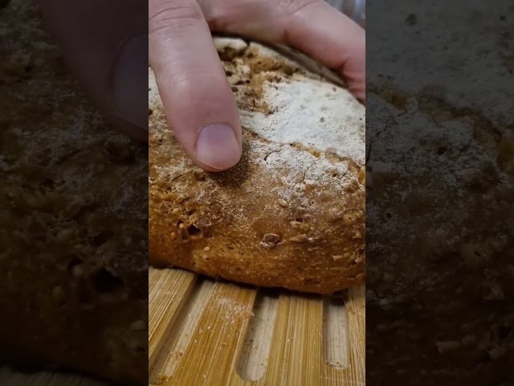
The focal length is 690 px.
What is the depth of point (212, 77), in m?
0.30
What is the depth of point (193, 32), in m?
0.30
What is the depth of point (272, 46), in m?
0.37
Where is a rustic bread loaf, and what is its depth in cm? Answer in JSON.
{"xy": [269, 182], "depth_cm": 32.0}
